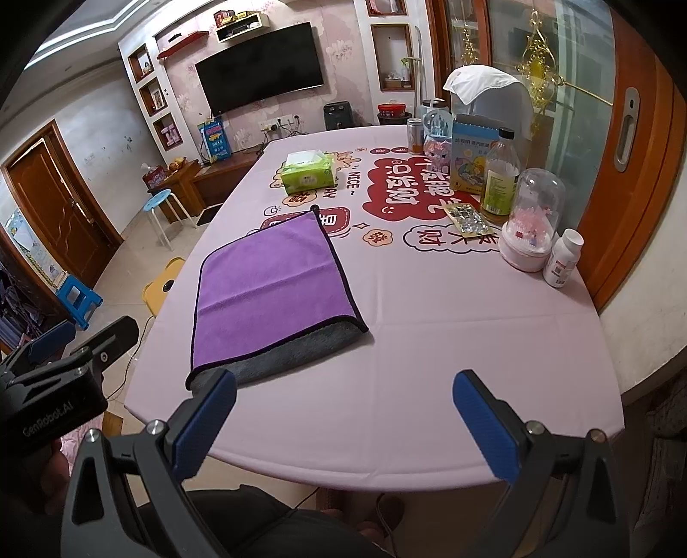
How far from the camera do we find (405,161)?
687mm

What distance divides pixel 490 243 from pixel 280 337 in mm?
416

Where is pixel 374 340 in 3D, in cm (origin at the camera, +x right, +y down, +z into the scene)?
(4.2, 6.5, 36.5)

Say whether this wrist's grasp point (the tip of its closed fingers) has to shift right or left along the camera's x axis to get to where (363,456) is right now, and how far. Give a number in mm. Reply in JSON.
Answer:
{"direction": "right", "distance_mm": 22}

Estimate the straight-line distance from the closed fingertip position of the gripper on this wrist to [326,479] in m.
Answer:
0.226

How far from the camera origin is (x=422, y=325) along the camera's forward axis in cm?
36.7

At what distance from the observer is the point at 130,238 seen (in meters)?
2.451

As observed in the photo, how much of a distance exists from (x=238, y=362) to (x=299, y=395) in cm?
10.6

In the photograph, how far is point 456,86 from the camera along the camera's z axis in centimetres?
49.3

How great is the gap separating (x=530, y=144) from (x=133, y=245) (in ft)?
11.437

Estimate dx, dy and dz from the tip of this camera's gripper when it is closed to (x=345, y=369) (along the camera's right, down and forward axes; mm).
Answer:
(0, 65, 216)

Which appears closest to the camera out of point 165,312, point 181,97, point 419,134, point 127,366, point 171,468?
point 171,468

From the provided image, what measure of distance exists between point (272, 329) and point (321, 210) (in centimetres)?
31.6

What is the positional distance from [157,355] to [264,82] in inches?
90.74

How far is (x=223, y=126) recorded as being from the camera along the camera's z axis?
78.74 inches

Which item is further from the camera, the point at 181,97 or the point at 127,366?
the point at 181,97

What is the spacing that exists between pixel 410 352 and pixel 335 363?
0.344 feet

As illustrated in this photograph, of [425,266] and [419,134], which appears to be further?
[419,134]

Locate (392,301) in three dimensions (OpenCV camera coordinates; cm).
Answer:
(7.5, 1.1, 40.0)

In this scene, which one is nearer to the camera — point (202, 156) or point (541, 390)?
point (541, 390)

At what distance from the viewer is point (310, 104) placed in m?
1.848

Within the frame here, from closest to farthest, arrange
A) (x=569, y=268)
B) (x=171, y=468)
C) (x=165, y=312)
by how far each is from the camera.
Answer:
(x=171, y=468)
(x=569, y=268)
(x=165, y=312)

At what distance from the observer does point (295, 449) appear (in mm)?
285

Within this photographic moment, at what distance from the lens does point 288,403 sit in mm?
326

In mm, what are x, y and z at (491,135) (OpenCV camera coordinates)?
(310, -335, 414)

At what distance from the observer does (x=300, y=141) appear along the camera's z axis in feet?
3.107

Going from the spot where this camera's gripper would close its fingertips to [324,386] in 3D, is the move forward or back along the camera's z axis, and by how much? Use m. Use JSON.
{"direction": "forward", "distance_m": 0.206}
